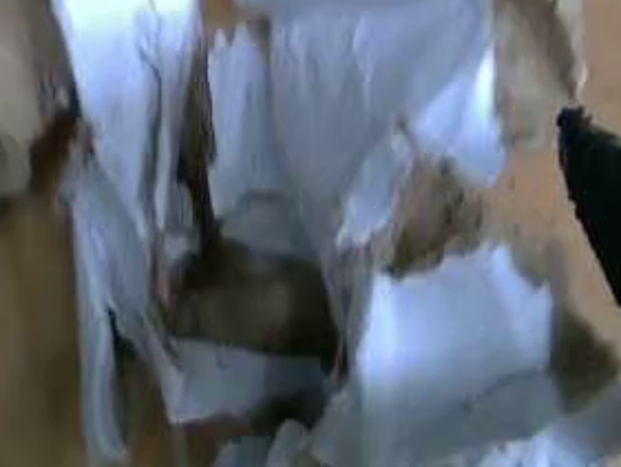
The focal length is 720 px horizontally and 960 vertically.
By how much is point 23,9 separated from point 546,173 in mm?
130

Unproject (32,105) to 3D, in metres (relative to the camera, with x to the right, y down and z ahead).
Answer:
(-0.065, -0.022, 0.157)

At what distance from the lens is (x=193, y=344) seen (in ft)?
0.469

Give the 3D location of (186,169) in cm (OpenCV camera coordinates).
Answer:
(-2.6, -1.0, 14.8)

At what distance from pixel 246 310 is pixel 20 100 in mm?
64

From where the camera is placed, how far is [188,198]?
151mm

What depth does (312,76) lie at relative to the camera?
0.129 meters

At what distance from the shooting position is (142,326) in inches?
5.78

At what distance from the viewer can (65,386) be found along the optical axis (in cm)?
17.3

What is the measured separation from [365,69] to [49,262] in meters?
0.095

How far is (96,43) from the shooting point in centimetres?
14.3

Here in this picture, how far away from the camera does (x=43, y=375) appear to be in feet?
0.570

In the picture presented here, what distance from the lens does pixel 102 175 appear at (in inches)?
5.56

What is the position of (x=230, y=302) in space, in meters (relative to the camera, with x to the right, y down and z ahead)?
(-0.017, 0.010, 0.147)

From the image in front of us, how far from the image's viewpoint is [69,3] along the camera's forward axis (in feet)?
0.466
